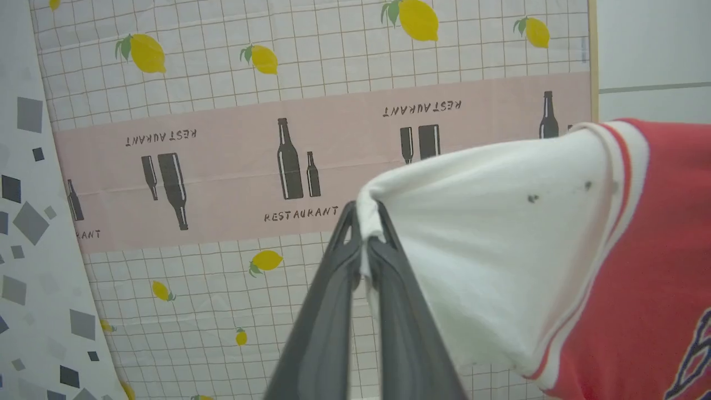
Query: Which one is less deep in the scene, the point at <130, 356> or the lemon-print cloth seen at <222, 83>? Use a full sentence.
Result: Of the point at <130, 356> and the lemon-print cloth seen at <222, 83>, the lower depth value goes to the lemon-print cloth seen at <222, 83>.
Query: What's the 3D distance the lemon-print cloth seen at <222, 83> to the point at <646, 24> (m)? Use a full sentence.
Result: The real-world distance between the lemon-print cloth seen at <222, 83> and the point at <646, 24> is approximately 1.053 meters.
Query: What is the direct line distance between the point at <158, 120> and the point at <87, 38> (m)? Use a full sentence.
Result: Going straight from the point at <158, 120> to the point at <87, 38> covers 0.237 meters.
Query: Any idea how far the point at <624, 94> is from the point at <163, 118> (m)? Use a full sentence.
Result: Taking depth into account, the point at <624, 94> and the point at <163, 118> are 1.044 meters apart.
Query: I need the actual distance from the point at <324, 204> to the point at <130, 356>, not the on-screen one. (Unit: m) Use a full sentence.
Result: The straight-line distance between the point at <324, 204> and the point at <130, 356> is 0.683 meters.
Query: If I'm looking through this camera, how far away is the point at <163, 118> (m)? Use a full sentence.
Result: The point at <163, 118> has a depth from the camera of 0.596 meters.
